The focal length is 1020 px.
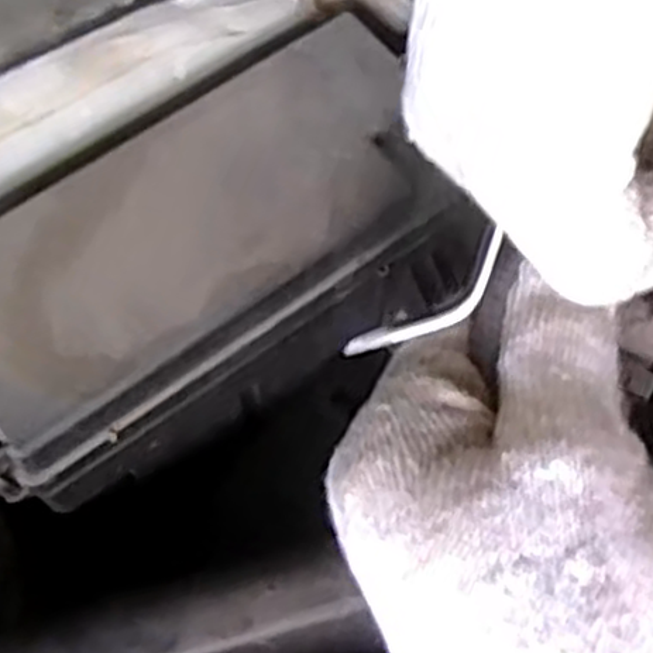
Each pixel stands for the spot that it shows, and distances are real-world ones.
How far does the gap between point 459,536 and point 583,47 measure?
0.339 ft

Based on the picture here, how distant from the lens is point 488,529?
20.9cm

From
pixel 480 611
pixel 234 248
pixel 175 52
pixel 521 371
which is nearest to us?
pixel 480 611

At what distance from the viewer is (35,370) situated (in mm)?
308

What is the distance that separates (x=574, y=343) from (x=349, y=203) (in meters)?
0.116

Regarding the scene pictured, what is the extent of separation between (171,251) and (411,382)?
117 mm

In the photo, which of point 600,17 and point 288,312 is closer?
point 600,17

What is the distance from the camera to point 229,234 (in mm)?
327

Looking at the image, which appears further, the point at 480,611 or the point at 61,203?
the point at 61,203

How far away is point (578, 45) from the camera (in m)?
0.207

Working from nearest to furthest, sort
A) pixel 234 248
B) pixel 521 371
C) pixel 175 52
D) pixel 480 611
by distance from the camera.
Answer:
pixel 480 611
pixel 521 371
pixel 234 248
pixel 175 52

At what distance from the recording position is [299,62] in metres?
0.353

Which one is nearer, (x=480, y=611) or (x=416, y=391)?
(x=480, y=611)

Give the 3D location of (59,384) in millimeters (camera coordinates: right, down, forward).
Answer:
(-80, 17, 307)

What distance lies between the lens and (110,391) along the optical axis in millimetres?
307

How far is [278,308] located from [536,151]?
0.448ft

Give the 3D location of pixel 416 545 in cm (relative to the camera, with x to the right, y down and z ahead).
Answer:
(1.9, 4.5, 21.4)

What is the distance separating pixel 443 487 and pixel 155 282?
140mm

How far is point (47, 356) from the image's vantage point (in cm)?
31.1

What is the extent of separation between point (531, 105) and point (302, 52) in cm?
15.8

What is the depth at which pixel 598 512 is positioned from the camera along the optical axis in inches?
8.15

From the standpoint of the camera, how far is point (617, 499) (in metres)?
0.209

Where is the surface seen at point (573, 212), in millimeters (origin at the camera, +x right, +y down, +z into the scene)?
(53, -25, 219)
